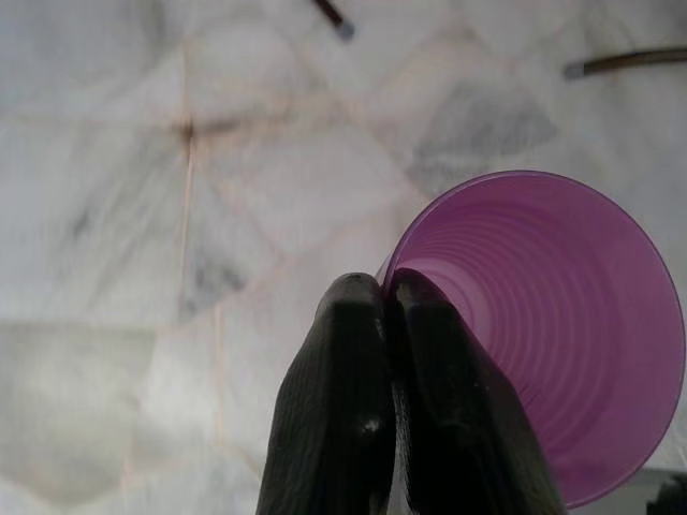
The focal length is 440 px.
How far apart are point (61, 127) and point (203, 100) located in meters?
0.248

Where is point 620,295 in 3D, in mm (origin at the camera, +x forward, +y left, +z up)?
(113, -72, -10)

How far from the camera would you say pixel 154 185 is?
696mm

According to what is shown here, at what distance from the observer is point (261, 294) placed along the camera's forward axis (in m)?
0.671

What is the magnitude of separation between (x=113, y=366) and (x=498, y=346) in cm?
65.2

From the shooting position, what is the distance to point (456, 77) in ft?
2.524

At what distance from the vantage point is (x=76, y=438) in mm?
629

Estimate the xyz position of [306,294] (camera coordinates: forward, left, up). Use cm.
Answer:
(67.4, 6.2, -5.5)

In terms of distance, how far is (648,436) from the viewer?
0.095 m

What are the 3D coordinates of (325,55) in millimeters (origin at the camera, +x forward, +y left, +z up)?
(755, 36, 356)

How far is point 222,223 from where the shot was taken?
2.249 ft

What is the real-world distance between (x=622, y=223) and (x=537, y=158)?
72.5 centimetres

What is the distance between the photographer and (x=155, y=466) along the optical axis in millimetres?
626

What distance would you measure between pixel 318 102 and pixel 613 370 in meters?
0.699

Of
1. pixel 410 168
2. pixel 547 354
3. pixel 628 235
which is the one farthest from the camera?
pixel 410 168

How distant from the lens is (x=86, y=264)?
67.0cm

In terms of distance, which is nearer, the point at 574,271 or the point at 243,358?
the point at 574,271

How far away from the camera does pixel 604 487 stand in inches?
3.51

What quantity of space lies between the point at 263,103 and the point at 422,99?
0.898 ft

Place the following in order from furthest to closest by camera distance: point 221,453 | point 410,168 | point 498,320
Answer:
point 410,168 > point 221,453 > point 498,320

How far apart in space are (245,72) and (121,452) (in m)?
0.628

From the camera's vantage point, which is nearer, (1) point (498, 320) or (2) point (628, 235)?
(2) point (628, 235)

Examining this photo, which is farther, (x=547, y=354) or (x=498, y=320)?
(x=498, y=320)
